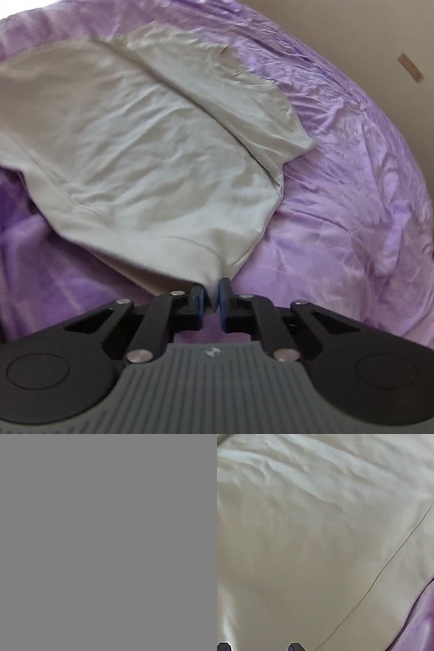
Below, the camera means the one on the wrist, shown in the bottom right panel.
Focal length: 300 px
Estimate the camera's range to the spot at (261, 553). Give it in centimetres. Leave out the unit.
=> 27.7
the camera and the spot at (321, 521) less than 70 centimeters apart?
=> Yep
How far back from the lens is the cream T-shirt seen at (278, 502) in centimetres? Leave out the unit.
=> 31.6
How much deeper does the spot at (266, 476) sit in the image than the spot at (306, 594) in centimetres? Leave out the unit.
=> 8.2
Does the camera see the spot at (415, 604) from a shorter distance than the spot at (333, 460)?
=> Yep
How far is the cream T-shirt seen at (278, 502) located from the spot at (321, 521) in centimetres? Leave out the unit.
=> 5.2
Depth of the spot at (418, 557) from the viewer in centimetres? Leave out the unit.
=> 26.1
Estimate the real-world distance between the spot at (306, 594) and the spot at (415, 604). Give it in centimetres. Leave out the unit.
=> 9.2
